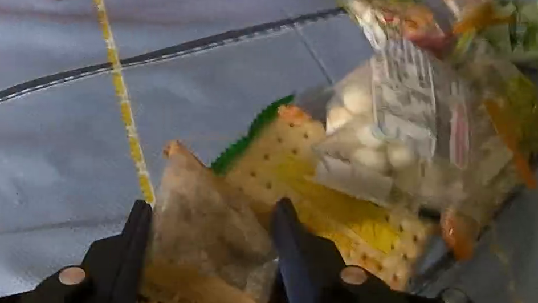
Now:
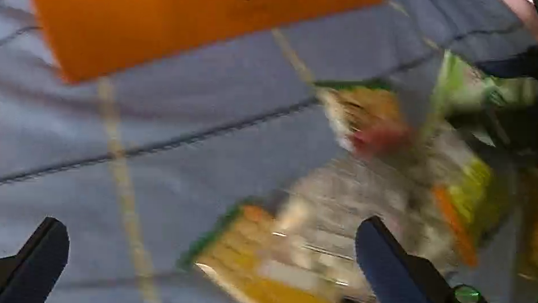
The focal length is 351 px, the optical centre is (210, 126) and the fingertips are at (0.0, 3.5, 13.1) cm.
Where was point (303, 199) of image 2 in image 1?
[358, 86]
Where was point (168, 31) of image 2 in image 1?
out of view
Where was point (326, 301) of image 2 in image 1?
[397, 218]
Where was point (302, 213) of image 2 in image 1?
[362, 99]
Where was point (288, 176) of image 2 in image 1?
[322, 81]
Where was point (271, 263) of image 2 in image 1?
[330, 162]
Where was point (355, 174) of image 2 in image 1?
[412, 57]
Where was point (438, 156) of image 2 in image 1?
[482, 67]
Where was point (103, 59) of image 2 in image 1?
out of view
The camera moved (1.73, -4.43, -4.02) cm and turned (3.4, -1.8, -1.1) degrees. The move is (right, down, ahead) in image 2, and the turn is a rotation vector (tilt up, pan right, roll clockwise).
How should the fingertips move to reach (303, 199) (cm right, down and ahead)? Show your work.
In image 1: (358, 86)
Lens distortion: small
With the camera's turn undone = (358, 86) rotated by (-3.4, 1.8, 1.1) degrees = (371, 110)
Shift in y = 110 − 199 = -89 px
Pixels from centre = 110 − 126 = -16 px
Depth = (focal length × move down − pixels from centre × move ahead) / shift = (351 × (-4.43) − (-16) × (-4.02)) / (-89) = (-1554.93 − 64.32) / (-89) = -1619.25 / (-89) = 18.2 cm
Right of the camera ≈ 5.0 cm
Down from the camera ≈ 3.9 cm
From the fingertips = (right, down, depth) − fingertips = (5.0, 3.9, 18.2) − (0.0, 3.5, 13.1) = (5.0, 0.4, 5.1) cm
Between the fingers? no
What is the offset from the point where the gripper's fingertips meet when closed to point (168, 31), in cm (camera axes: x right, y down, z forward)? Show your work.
In image 1: out of view, so can't triangulate
Depth by eye ≈ 26.2 cm
Right of the camera ≈ -3.2 cm
Down from the camera ≈ -7.3 cm
From the fingertips = (right, down, depth) − fingertips = (-3.2, -7.3, 26.2) − (0.0, 3.5, 13.1) = (-3.2, -10.8, 13.1) cm
Between the fingers? no
